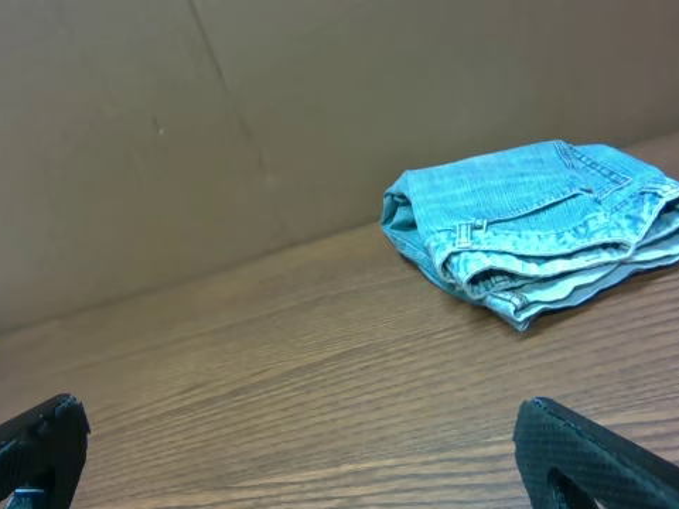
1. After a 23 centimeters push forward along its pointing axis, is the end effector still shy of the denim at (528, 224)? Return a boolean.
True
2. Horizontal alignment with the denim at (528, 224) requires moving which way, left or right?
Right, I think.
